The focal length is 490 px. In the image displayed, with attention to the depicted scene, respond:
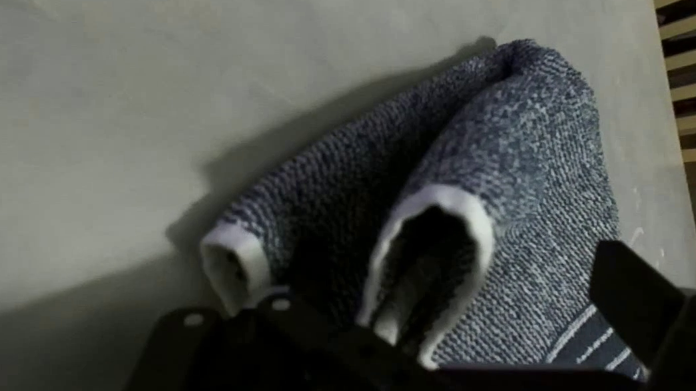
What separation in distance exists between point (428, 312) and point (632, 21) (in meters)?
0.521

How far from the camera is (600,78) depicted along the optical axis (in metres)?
0.421

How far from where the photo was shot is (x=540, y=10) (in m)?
0.336

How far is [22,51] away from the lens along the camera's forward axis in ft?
0.375

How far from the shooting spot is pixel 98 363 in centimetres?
11.9

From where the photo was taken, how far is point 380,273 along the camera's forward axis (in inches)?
5.57

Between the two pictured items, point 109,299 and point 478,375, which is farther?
point 109,299

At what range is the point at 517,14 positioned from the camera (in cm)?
30.7

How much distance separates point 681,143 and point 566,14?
0.865 metres

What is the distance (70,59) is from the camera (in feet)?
0.397

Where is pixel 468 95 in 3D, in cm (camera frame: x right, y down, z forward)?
(5.3, -4.4, 21.3)

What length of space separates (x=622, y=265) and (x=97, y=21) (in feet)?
0.513

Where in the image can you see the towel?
(544, 159)

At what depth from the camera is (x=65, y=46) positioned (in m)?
0.121

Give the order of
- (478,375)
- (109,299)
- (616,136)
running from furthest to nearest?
(616,136) → (109,299) → (478,375)

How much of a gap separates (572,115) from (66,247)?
0.203 m

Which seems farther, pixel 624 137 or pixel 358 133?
pixel 624 137

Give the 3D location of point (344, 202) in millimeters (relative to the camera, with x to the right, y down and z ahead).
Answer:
(-1, 2, 161)
